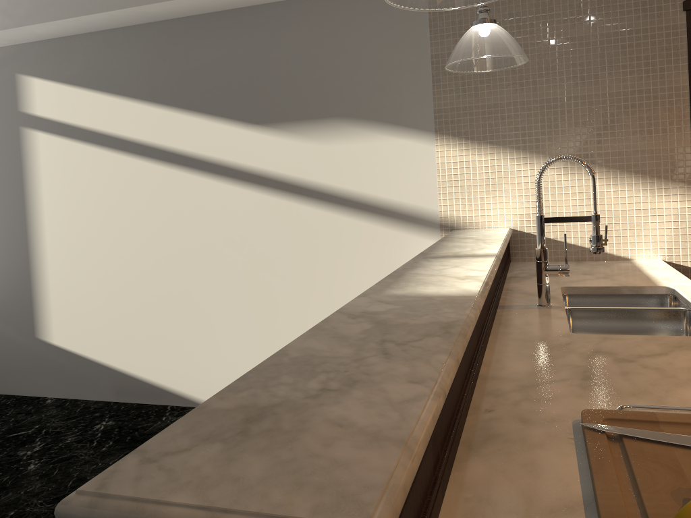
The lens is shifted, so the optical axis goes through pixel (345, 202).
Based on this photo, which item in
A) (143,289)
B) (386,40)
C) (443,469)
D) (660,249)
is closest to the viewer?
(443,469)

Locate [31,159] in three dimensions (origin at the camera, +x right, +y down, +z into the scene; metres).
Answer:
(-2.19, -0.30, 4.16)

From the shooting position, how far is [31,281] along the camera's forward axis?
421 centimetres

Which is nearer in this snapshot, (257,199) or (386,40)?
(386,40)

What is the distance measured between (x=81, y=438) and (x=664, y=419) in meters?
3.34

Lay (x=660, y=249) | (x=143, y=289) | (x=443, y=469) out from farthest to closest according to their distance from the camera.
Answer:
(x=143, y=289) > (x=660, y=249) > (x=443, y=469)

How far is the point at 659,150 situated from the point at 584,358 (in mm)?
1873

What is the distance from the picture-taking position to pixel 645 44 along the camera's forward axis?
116 inches

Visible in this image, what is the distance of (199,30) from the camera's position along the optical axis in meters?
3.71

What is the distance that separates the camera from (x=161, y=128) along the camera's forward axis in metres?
3.83

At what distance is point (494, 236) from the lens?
281cm

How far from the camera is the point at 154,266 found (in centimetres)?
389

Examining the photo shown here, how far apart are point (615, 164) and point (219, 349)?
255 cm

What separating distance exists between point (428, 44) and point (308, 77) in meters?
0.73

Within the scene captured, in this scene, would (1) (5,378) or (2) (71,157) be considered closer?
(2) (71,157)

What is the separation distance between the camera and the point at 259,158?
3.63 m

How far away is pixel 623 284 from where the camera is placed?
7.86ft

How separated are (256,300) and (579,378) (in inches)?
102

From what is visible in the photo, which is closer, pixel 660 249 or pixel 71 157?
pixel 660 249

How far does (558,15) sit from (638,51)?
431mm

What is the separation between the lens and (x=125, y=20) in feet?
12.3

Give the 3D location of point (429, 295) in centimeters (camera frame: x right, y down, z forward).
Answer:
(21, 23, 147)

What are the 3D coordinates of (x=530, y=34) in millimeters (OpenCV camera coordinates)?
(966, -880, 3118)
